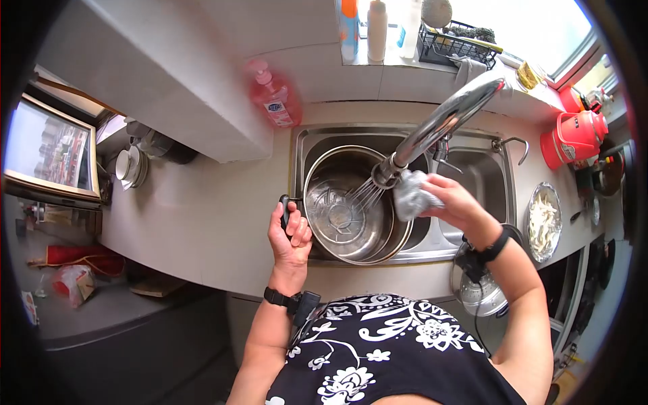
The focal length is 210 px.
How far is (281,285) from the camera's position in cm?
34.4

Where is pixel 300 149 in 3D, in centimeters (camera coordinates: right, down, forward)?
(-6.4, -13.0, 59.3)

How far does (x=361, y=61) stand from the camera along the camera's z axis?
42.4 cm

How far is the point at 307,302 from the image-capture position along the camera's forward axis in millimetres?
326

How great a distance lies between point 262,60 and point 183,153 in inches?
15.30

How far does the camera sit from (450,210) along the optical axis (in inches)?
12.22

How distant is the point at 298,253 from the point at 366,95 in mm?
472

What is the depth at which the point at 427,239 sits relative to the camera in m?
0.52

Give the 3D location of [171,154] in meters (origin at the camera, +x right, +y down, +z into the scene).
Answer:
(-0.484, -0.127, 0.534)

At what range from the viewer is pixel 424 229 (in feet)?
1.82

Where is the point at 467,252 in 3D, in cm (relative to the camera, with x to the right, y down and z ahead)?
(25.5, 10.2, 29.0)

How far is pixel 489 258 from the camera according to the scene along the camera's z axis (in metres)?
0.26

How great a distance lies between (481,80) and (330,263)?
63.5 cm

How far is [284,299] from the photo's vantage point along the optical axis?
1.094 ft

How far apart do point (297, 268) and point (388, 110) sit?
525 mm

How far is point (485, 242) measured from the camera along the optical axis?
25.9 centimetres
